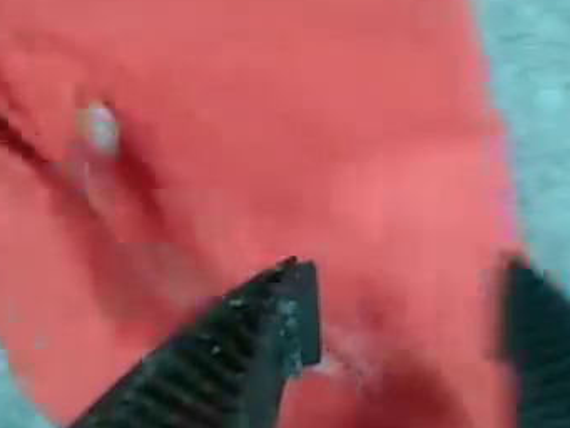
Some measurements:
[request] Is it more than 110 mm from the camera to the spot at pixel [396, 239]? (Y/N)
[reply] Y
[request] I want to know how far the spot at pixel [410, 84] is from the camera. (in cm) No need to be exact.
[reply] Roughly 18 cm
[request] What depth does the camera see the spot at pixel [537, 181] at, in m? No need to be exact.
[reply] Roughly 0.19 m
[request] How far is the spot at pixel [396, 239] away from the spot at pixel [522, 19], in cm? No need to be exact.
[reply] Roughly 6 cm
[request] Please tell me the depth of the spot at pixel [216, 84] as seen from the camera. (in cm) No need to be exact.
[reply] Roughly 17 cm
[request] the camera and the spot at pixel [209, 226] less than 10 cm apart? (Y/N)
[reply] N
